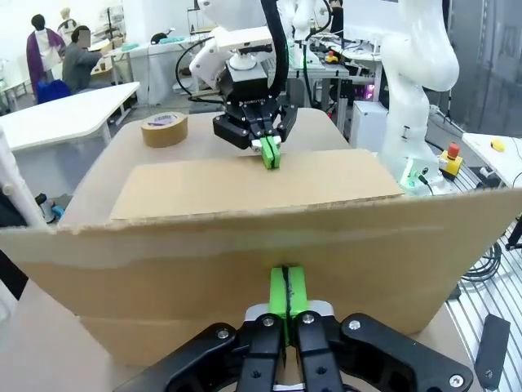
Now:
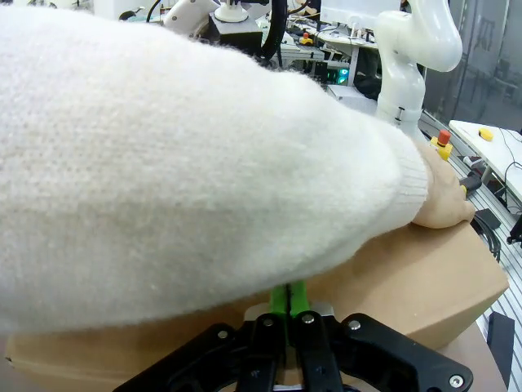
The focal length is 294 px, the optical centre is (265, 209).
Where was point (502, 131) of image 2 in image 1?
[516, 141]
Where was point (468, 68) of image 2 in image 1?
[493, 76]
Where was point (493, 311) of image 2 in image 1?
[489, 313]
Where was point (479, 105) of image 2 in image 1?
[504, 114]
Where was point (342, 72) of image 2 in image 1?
[369, 87]
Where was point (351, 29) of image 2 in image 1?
[374, 46]
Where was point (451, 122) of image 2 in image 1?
[464, 135]
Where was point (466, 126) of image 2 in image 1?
[478, 139]
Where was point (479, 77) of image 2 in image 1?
[505, 85]
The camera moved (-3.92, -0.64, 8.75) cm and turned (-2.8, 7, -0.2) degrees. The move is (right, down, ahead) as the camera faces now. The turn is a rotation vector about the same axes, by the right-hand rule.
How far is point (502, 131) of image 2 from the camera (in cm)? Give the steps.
Same point in image 1: (516, 141)
Lens distortion: too large to triangulate
Estimated depth: about 87.5 cm
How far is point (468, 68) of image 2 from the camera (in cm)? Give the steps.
Same point in image 1: (493, 76)
Lens distortion: too large to triangulate
Estimated depth: about 238.1 cm
